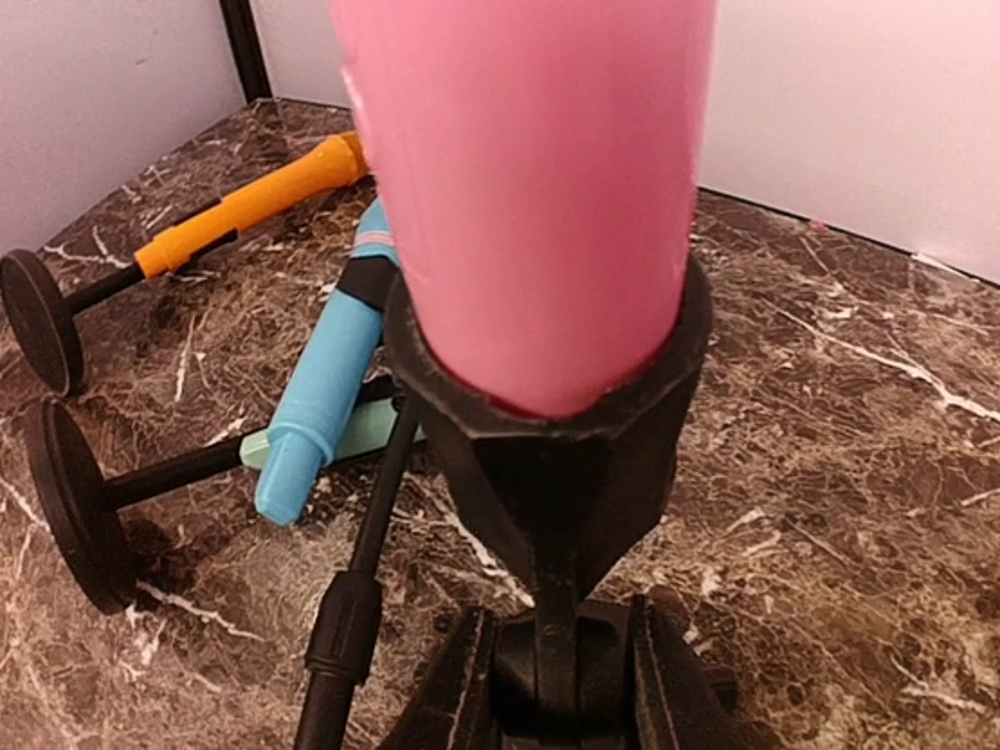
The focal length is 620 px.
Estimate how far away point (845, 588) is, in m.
0.26
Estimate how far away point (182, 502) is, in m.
0.30
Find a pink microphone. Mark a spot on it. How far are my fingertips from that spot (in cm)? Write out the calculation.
Where the fingertips would meet: at (562, 633), depth ≈ 9.4 cm
Pink microphone: at (527, 24), depth ≈ 4.5 cm
Ahead = object depth − fingertip depth = 4.5 − 9.4 = -4.9 cm
Right of the fingertips ≈ -0.3 cm
Down from the fingertips ≈ -7.5 cm
Total distance = √(ahead² + right² + down²) = √((-4.9)² + (-0.3)² + (-7.5)²) = 9.0 cm
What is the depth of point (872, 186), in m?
0.47
